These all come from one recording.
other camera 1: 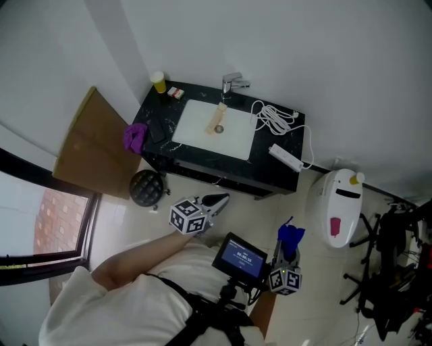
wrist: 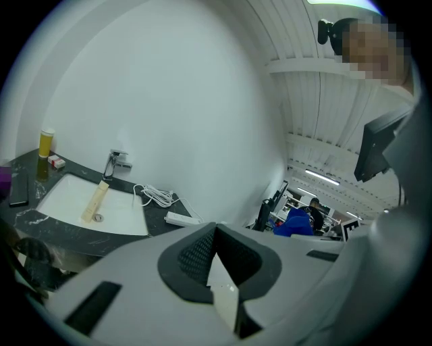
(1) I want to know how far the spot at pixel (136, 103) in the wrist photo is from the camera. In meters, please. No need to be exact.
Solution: 0.6
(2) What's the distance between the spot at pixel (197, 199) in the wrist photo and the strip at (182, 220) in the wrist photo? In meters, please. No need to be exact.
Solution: 0.7
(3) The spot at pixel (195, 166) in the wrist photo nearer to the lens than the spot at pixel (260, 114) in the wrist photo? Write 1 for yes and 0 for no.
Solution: 1
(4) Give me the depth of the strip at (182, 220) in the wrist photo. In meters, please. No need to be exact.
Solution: 0.6
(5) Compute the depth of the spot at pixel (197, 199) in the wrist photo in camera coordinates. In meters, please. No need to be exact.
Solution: 1.4
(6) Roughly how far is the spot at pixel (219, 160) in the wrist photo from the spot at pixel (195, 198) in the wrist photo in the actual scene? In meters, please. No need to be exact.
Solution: 0.6
